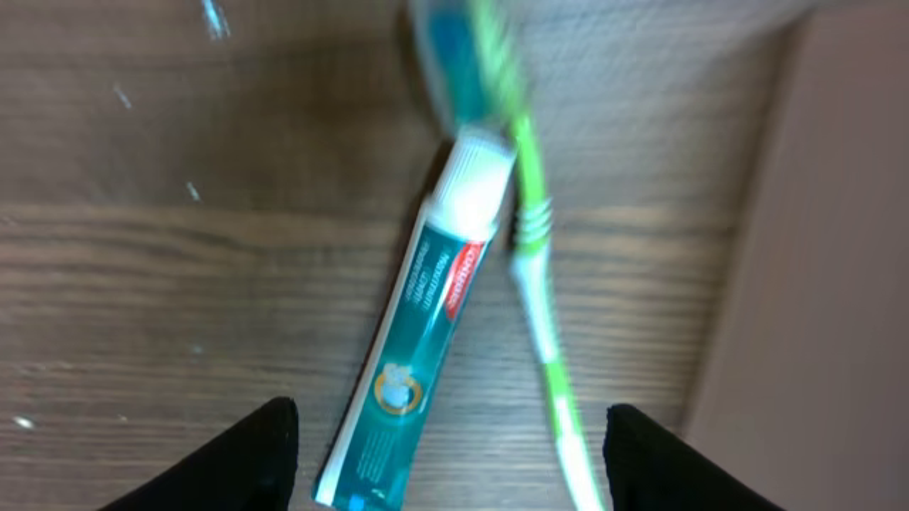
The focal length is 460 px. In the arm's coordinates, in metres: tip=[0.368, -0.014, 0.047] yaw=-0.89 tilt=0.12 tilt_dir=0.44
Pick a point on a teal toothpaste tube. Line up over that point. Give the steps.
Teal toothpaste tube: pixel (361, 484)
Spot straight below the gripper: (449, 330)
Offset right in the picture ≈ -0.031 m
Offset up in the picture ≈ -0.067 m
Picture right, in the arm's axes = (cos(yaw), sin(yaw)) = (cos(-0.89), sin(-0.89)) = (0.629, -0.777)
Picture up, in the arm's axes = (-sin(yaw), cos(yaw)) = (0.777, 0.629)
Move = offset right × picture right + offset up × picture up = -0.031 × (0.629, -0.777) + (-0.067) × (0.777, 0.629) = (-0.072, -0.018) m
New position = tip + move = (0.368, -0.014) + (-0.072, -0.018) = (0.296, -0.032) m
Length of the move = √((-0.072)² + (-0.018)²) = 0.074 m
Lined up already (within 0.02 m)? 0.074 ≥ 0.02, so no
